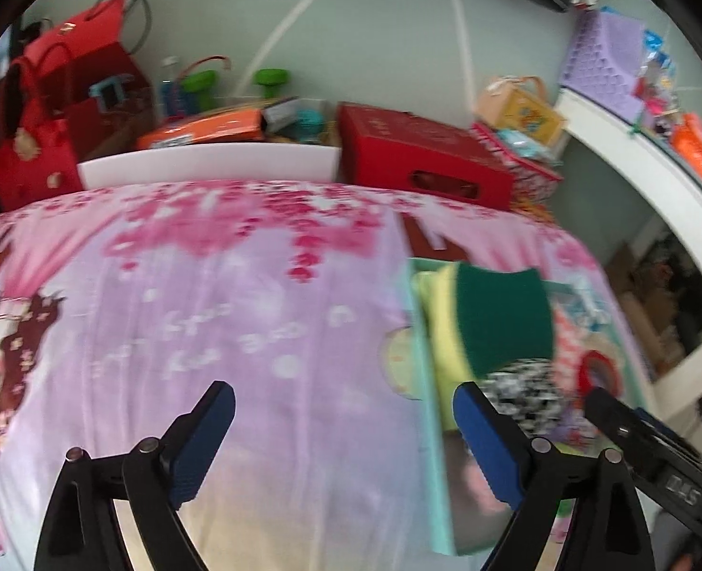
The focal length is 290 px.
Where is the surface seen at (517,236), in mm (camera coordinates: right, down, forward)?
(250, -77, 385)

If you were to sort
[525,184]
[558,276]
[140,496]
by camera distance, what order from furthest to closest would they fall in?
1. [525,184]
2. [558,276]
3. [140,496]

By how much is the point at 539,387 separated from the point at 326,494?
0.476 ft

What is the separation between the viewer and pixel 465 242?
1.117ft

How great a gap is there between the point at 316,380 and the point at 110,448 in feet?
0.52

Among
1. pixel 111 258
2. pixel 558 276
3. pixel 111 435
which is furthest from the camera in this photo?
pixel 558 276

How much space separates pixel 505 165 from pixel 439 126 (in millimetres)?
178

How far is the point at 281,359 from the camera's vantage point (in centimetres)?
19.7

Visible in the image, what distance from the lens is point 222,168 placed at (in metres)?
0.35

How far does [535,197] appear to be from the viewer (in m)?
0.60

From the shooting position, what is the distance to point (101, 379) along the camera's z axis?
0.15 metres

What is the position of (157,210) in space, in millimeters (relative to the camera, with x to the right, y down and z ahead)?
(-218, -89, 272)

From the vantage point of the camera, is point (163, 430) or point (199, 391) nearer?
point (163, 430)

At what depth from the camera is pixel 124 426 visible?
0.433 ft

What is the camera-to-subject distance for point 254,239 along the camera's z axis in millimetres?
271

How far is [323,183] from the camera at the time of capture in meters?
0.38

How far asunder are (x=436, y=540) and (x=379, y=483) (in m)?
0.06

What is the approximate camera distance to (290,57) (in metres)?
0.48

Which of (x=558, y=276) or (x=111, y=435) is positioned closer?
(x=111, y=435)

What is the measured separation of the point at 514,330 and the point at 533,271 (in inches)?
2.22

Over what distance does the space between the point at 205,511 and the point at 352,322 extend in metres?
0.18

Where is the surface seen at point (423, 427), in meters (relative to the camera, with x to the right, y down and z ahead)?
(0.051, 0.097, 0.179)

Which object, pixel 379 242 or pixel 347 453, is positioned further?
pixel 379 242
